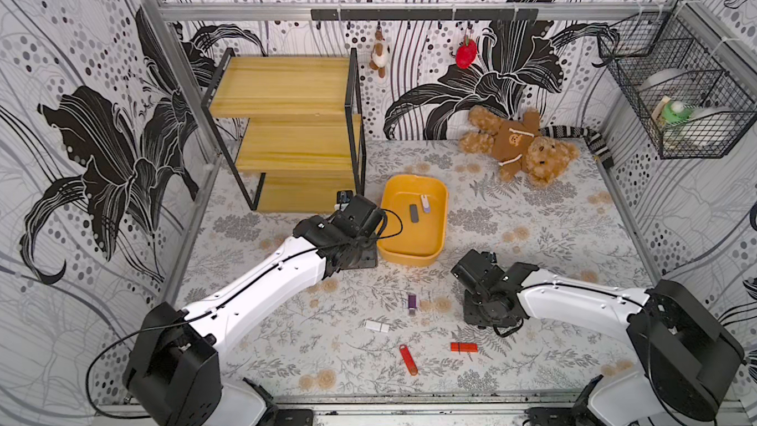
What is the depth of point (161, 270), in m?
0.998
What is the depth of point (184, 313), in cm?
44.4
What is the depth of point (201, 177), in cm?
121.6
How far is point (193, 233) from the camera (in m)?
1.062
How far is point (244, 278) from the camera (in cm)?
49.6
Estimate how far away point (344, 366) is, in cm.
83.2
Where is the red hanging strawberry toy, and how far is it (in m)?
(465, 54), 0.961 m
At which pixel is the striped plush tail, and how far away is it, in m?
(597, 143), 1.235 m
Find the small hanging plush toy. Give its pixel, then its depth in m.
(379, 54), 0.947 m
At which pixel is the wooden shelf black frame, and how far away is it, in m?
(305, 121), 1.061 m
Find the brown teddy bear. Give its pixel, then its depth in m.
(518, 145), 1.117 m
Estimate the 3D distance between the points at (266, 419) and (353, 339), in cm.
24.7
